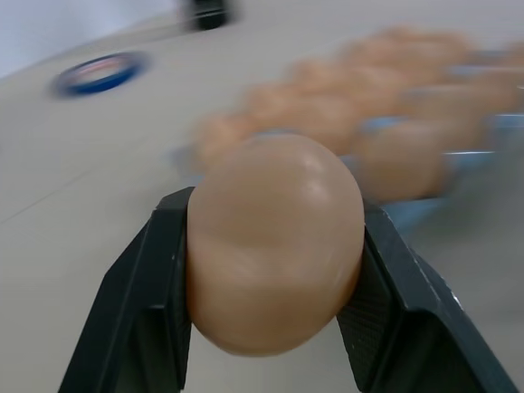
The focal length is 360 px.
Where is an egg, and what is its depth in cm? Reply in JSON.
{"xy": [275, 230], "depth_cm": 6.5}
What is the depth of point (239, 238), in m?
0.066
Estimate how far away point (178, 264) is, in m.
0.064
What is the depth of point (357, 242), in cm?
6.7
